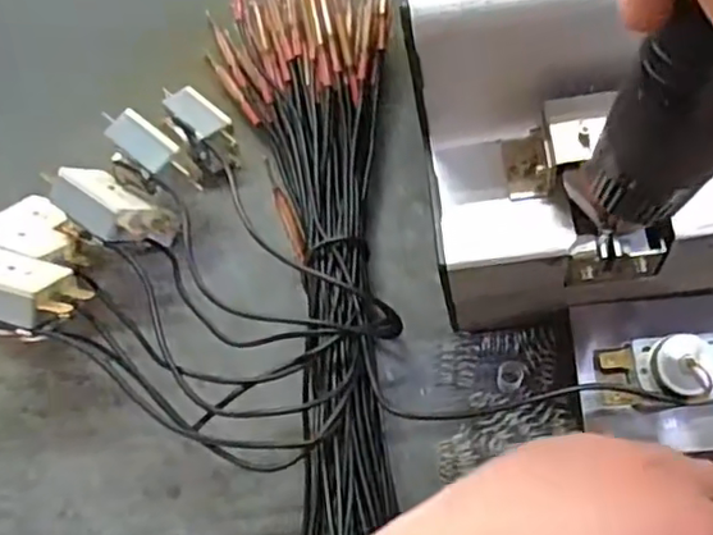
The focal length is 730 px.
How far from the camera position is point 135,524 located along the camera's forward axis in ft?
1.096

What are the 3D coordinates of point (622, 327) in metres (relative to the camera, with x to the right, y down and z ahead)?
(0.114, 0.025, 0.303)

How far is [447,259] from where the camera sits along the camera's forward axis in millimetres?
270

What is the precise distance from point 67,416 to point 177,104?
16.2 cm

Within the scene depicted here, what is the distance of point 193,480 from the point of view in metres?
0.337

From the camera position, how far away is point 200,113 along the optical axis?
0.383 m

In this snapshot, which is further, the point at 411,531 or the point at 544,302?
the point at 544,302

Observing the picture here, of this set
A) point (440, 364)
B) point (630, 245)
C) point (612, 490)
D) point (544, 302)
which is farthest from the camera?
point (440, 364)

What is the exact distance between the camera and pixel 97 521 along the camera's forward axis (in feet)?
1.107

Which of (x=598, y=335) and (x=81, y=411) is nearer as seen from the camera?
(x=598, y=335)

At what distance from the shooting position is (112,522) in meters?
0.336

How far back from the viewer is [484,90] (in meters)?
0.289

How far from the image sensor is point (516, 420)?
311 mm

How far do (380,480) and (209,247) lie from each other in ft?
0.496

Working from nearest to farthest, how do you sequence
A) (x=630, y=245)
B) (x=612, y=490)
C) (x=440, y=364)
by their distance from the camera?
(x=612, y=490), (x=630, y=245), (x=440, y=364)

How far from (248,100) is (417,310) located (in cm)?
15.1

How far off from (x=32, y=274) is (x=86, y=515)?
0.112 metres

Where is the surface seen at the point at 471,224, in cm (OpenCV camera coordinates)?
(4.4, -1.6, 27.4)

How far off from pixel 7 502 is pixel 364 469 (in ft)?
0.553

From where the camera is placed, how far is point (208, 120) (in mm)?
379

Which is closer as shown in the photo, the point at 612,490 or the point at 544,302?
the point at 612,490

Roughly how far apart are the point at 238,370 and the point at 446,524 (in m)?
0.177

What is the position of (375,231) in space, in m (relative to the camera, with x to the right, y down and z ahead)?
(0.011, -0.018, 0.373)
